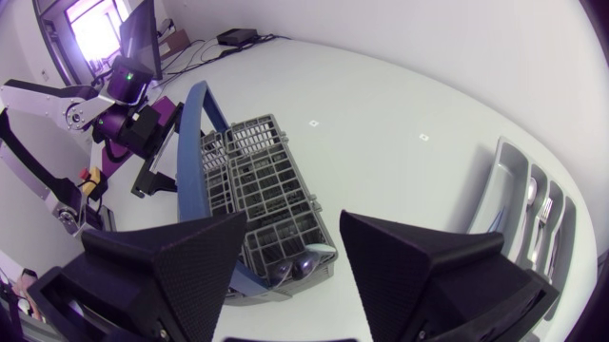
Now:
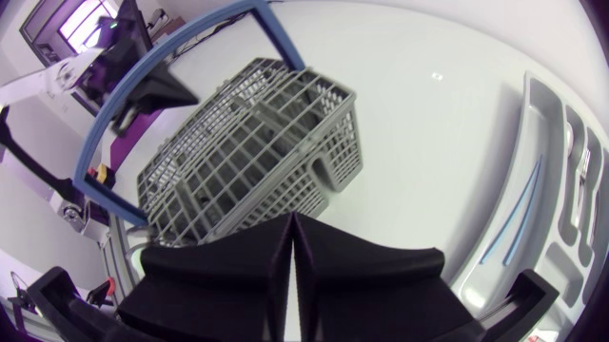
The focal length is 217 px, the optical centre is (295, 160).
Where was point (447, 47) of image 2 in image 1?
[435, 111]
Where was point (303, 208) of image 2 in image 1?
hidden
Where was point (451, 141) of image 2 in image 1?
[428, 194]
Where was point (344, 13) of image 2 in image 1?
[348, 65]
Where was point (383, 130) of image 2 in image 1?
[375, 182]
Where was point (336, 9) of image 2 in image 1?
[340, 58]
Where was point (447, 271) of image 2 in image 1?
hidden
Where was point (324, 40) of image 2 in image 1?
[328, 90]
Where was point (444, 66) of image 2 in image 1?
[430, 128]
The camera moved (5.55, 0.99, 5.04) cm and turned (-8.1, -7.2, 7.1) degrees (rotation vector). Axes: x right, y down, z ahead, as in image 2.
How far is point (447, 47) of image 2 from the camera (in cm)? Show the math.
Same point in image 1: (435, 111)
Lens distortion: too large to triangulate
Depth by eye ≈ 30.8 cm
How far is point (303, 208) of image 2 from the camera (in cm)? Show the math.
Same point in image 1: hidden, so can't triangulate
Depth by eye ≈ 21.3 cm
